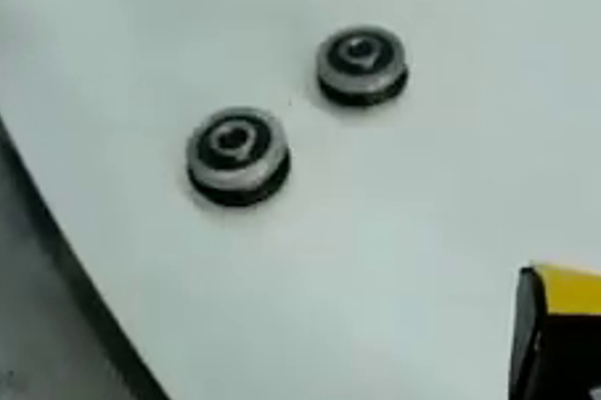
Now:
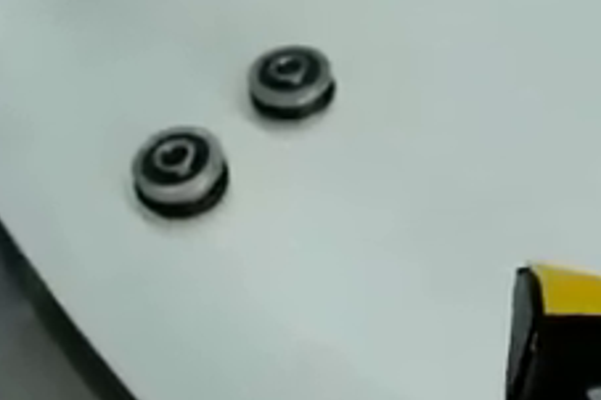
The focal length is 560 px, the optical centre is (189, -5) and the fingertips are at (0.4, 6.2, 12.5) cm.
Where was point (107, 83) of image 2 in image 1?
[166, 59]
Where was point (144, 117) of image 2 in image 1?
[203, 97]
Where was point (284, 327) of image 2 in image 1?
[335, 327]
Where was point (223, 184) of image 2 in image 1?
[284, 172]
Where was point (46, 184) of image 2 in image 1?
[96, 162]
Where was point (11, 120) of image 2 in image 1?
[64, 93]
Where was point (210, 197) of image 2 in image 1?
[269, 185]
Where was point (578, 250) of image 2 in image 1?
out of view
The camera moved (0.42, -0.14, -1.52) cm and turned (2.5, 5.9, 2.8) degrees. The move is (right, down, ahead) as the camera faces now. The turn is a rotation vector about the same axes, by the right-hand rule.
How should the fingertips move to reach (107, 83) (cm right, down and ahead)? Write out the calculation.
Same point in image 1: (166, 59)
Lens distortion: small
With the camera's turn undone = (166, 59) rotated by (-2.5, -5.9, -2.8) degrees = (111, 87)
Shift in x = 111 - 107 = 4 px, too small to triangulate
Depth ≈ 32.7 cm
Right of the camera = (x - centre x) * depth / focal length = (107 - 189) * 32.7 / 560 = -4.8 cm
Down from the camera = (y - centre y) * depth / focal length = (83 - (-5)) * 32.7 / 560 = 5.1 cm
From the fingertips = (right, down, depth) - fingertips = (-4.8, 5.1, 32.7) - (0.4, 6.2, 12.5) = (-5.2, -1.1, 20.2) cm
Between the fingers? no
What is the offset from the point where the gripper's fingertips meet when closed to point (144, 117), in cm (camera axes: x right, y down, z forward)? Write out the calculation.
Same point in image 1: (203, 97)
Lens distortion: small
With the camera's turn undone = (203, 97) rotated by (-2.5, -5.9, -2.8) degrees = (151, 123)
Shift in x = 151 - 144 = 7 px, too small to triangulate
Depth ≈ 29.3 cm
Right of the camera = (x - centre x) * depth / focal length = (144 - 189) * 29.3 / 560 = -2.4 cm
Down from the camera = (y - centre y) * depth / focal length = (117 - (-5)) * 29.3 / 560 = 6.4 cm
From the fingertips = (right, down, depth) - fingertips = (-2.4, 6.4, 29.3) - (0.4, 6.2, 12.5) = (-2.8, 0.2, 16.8) cm
Between the fingers? no
